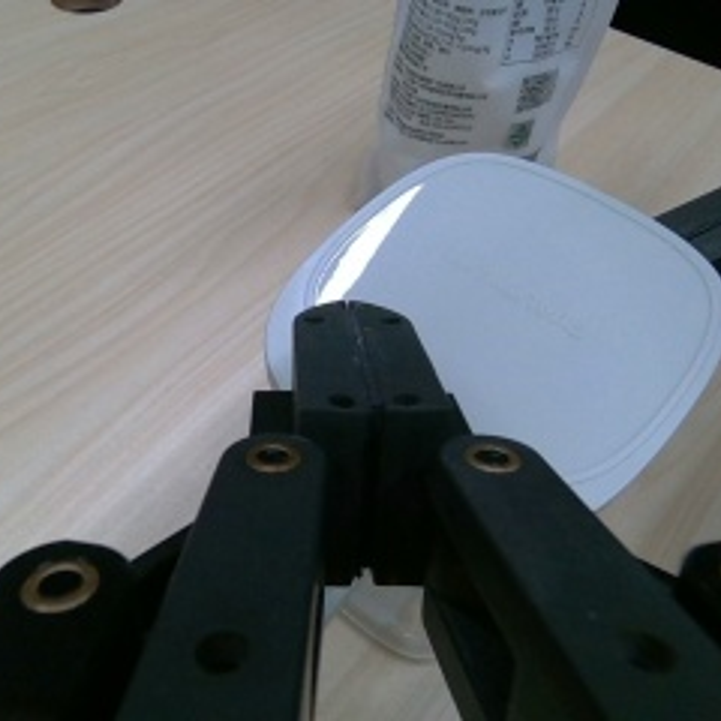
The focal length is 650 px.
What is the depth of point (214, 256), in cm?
30.1
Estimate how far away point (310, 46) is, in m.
0.430
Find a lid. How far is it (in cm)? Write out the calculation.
Location: (563, 301)
Opposite edges: (327, 244), (700, 387)
Apparent size = sqrt((700 - 327)**2 + (387 - 244)**2) = 399 px
Actual size ~ 7.3 cm
Distance from the camera = focal length * actual size / apparent size = 650 * 7.3 / 399 = 11.9 cm
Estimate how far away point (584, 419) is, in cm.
10.4
